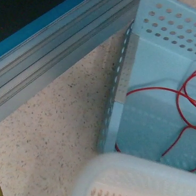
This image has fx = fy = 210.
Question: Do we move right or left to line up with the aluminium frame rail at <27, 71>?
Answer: left

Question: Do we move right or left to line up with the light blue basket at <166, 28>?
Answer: right

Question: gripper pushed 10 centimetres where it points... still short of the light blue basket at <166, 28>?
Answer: Yep.

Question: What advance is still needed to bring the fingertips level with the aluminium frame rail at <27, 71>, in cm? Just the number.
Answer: 20.0

